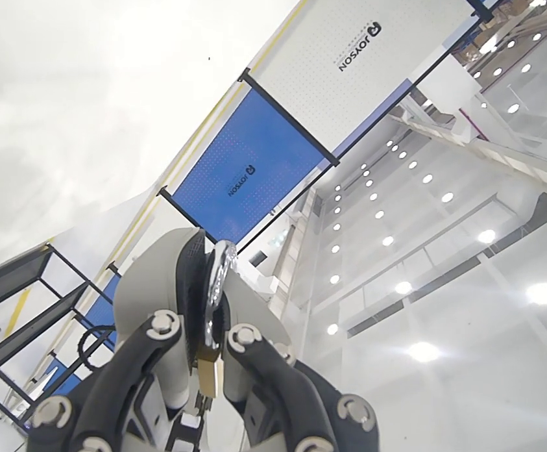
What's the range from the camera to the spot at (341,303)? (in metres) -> 10.61 meters
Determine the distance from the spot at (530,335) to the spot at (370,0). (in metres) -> 8.28 meters
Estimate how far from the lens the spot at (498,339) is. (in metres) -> 7.96 meters
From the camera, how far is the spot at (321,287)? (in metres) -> 11.37 meters
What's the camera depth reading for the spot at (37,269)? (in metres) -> 2.02 meters
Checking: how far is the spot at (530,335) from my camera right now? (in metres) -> 7.60 meters
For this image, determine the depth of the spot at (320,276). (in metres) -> 11.69 meters
